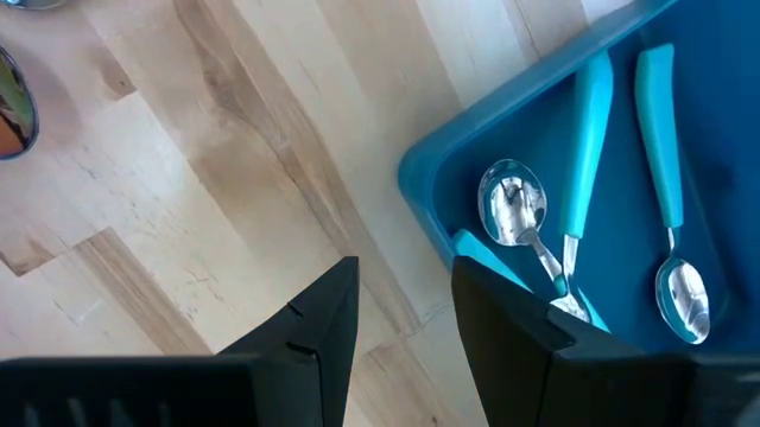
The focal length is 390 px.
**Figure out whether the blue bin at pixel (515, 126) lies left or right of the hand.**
right

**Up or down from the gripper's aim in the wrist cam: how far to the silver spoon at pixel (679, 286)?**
7.8 centimetres down

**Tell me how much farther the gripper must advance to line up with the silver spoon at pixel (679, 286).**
12.3 centimetres

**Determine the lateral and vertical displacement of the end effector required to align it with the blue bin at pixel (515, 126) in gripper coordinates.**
6.4 centimetres right / 2.5 centimetres up

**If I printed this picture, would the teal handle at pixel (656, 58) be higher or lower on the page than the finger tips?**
higher

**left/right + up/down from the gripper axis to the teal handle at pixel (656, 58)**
14.2 centimetres right / 6.0 centimetres up

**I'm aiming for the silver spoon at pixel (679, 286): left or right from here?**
right

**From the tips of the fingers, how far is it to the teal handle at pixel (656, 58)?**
20.3 centimetres

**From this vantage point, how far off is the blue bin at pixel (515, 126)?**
21.2 centimetres

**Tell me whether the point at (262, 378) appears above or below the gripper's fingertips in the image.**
below

